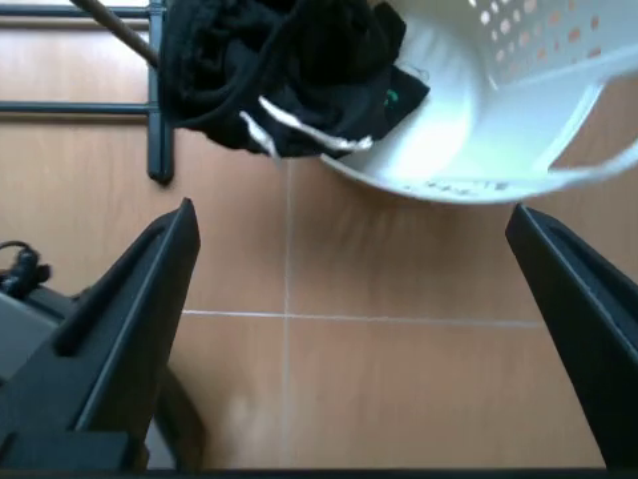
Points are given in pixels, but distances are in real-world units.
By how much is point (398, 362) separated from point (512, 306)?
0.219 m

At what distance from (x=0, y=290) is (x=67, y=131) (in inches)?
12.22

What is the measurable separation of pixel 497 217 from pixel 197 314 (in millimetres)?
543

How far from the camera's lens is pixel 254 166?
733 mm

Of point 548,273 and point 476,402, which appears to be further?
point 476,402

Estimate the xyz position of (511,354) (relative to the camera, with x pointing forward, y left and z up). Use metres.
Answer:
(0.741, -0.335, -0.201)

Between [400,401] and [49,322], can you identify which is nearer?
[49,322]

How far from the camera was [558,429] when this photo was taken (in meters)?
0.758

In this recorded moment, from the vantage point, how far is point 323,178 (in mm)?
739

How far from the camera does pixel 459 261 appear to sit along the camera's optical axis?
2.383 ft

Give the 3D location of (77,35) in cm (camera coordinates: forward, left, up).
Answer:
(71.5, 40.3, 34.2)

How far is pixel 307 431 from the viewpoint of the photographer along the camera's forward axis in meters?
0.779

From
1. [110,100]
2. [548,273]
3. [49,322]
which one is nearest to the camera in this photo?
[548,273]

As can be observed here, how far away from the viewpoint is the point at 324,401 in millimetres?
772

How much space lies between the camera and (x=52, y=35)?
0.709 metres

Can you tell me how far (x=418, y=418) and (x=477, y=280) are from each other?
272 millimetres

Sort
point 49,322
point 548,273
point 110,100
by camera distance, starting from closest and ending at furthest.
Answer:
point 548,273, point 49,322, point 110,100

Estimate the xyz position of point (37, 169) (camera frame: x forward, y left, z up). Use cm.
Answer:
(72.0, 47.3, 11.7)

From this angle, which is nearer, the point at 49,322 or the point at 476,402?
the point at 49,322

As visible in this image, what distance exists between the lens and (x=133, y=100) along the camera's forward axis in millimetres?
705

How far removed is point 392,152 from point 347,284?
23.5cm

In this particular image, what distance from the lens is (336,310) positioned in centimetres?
74.4

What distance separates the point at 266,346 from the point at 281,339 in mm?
29
